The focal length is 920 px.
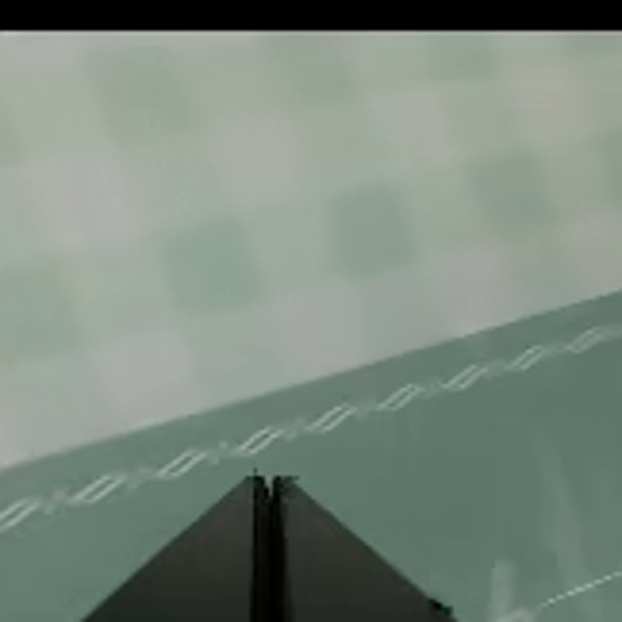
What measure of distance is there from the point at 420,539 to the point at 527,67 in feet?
0.773

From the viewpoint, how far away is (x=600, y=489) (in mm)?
441

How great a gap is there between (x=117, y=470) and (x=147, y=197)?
11.2cm

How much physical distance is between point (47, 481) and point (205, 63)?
0.187 m

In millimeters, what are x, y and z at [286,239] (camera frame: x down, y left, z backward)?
(-30, 11, -400)

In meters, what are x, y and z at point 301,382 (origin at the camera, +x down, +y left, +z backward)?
(0.030, 0.004, -0.393)

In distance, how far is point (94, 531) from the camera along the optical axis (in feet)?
1.160

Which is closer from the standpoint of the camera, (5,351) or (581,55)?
(5,351)

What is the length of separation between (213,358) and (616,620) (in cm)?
23.2

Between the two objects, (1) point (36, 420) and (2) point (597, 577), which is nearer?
(1) point (36, 420)

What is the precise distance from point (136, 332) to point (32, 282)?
0.146ft

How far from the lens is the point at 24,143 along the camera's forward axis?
364 mm

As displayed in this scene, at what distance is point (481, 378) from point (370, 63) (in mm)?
153

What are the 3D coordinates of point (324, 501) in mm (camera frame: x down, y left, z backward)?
(81, -6, -389)

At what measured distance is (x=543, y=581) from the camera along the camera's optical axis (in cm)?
42.3

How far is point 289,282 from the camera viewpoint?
1.303 ft

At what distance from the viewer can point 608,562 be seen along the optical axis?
1.436 feet

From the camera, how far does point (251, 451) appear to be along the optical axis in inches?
14.98

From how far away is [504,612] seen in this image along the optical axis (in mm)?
414

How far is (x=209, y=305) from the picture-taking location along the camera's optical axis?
1.254 ft
